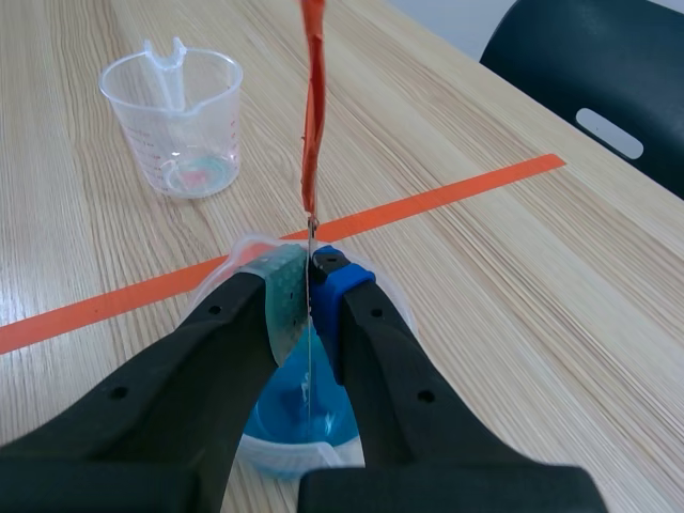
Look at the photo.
Find the blue solution and give the pixel. -> x=289, y=412
Depth estimate for the point at x=497, y=348, please. Use cm. Leave out the unit. -> 26.3
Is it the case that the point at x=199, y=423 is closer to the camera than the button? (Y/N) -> Can't see any button.
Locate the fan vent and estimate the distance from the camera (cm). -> Not in this picture.
